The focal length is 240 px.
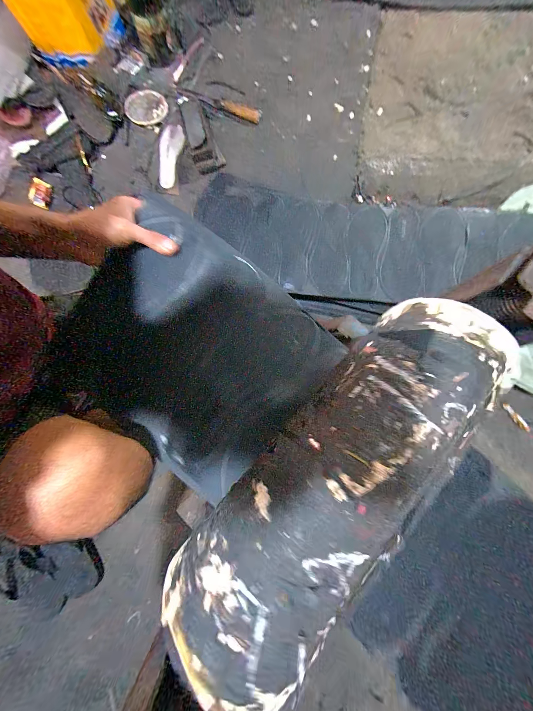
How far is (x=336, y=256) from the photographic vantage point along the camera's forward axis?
0.708 metres

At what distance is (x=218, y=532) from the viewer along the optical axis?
0.625 ft

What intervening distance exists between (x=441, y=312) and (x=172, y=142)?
0.964m

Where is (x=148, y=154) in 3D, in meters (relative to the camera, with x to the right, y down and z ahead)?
(-0.393, -0.670, 0.792)

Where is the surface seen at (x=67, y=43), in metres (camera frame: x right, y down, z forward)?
(-0.641, -1.007, 0.765)

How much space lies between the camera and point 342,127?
2.569 feet

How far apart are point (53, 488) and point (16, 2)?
138.6cm

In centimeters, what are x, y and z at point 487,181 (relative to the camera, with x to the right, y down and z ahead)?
(74.7, -58.6, 80.1)

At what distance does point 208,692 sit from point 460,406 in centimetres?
25.0

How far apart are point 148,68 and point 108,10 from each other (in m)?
0.183

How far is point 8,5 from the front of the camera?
2.320ft

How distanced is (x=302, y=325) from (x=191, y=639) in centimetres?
29.7

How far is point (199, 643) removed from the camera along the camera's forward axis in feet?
0.499

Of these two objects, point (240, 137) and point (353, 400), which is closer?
point (353, 400)

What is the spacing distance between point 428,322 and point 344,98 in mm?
1013

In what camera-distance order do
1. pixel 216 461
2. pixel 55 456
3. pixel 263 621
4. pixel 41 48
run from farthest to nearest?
pixel 41 48 → pixel 216 461 → pixel 55 456 → pixel 263 621

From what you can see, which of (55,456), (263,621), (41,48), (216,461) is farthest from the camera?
(41,48)

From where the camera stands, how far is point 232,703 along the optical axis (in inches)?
5.58

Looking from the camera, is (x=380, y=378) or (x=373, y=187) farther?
(x=373, y=187)

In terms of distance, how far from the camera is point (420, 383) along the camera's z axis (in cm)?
18.5

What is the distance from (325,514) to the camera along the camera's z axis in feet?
0.543

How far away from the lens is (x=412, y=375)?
189 millimetres
